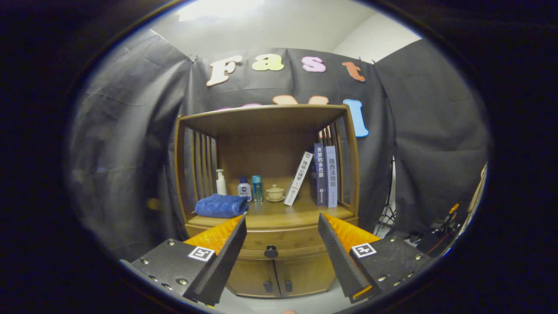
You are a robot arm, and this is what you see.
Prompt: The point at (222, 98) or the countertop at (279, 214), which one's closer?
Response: the countertop at (279, 214)

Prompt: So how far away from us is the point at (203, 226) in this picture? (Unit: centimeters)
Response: 34.8 centimeters

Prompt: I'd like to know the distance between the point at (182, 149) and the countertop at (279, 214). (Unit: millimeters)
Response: 406 millimeters

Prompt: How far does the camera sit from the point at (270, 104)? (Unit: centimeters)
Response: 80.4 centimeters

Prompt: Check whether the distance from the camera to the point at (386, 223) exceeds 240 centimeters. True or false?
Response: false

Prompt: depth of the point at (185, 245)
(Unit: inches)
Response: 2.4 inches

